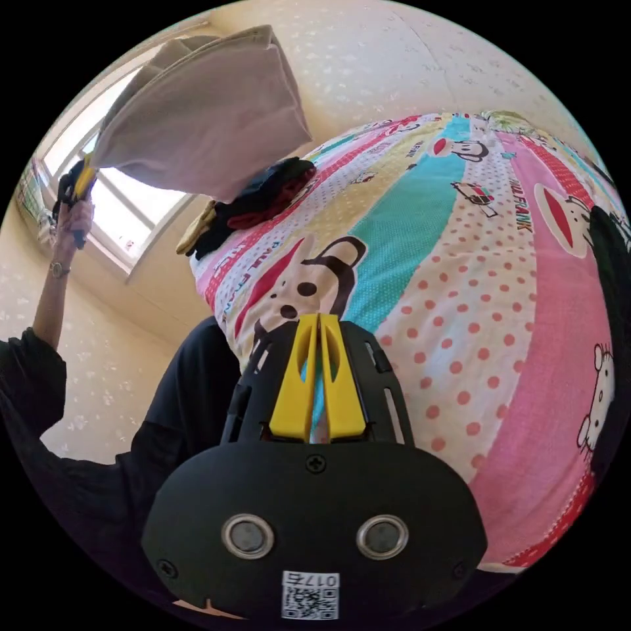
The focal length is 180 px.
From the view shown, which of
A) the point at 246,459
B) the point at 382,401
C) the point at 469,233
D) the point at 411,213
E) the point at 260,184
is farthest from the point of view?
the point at 260,184

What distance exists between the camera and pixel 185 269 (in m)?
1.32

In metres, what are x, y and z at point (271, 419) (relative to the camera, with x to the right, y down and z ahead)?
(-0.017, 0.036, 0.062)

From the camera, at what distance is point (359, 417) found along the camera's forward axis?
63 mm

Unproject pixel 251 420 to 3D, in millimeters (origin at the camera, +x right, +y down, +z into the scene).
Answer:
(-25, 36, 61)

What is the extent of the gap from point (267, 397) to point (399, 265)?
164 millimetres

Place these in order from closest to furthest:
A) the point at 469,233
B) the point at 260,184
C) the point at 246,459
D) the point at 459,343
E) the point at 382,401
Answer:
1. the point at 246,459
2. the point at 382,401
3. the point at 459,343
4. the point at 469,233
5. the point at 260,184

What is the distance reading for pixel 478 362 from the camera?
0.295 feet

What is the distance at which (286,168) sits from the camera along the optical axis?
0.46 metres

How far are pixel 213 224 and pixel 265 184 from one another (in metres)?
0.30

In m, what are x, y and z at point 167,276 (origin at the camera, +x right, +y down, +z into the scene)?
(-1.282, -0.403, 1.250)

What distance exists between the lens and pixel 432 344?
114mm

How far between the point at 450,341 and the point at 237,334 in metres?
0.25

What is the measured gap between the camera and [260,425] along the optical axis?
0.06 m

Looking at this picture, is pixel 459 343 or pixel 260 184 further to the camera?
pixel 260 184

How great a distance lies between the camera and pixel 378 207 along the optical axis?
23.5 centimetres

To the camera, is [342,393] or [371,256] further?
[371,256]

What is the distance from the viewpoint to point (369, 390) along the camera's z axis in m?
0.07

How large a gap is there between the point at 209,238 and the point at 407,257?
2.429ft

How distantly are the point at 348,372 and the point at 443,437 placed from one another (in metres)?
0.08

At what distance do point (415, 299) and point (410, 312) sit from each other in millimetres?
14

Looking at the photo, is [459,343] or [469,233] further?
[469,233]

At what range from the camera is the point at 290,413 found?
0.07 metres
